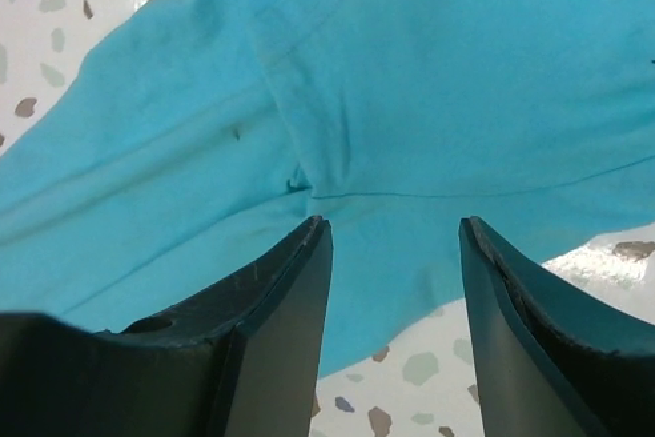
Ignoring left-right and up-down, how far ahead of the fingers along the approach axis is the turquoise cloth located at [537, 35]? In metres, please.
0.105 metres
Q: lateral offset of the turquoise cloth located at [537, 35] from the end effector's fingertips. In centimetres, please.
right: 6.1 centimetres
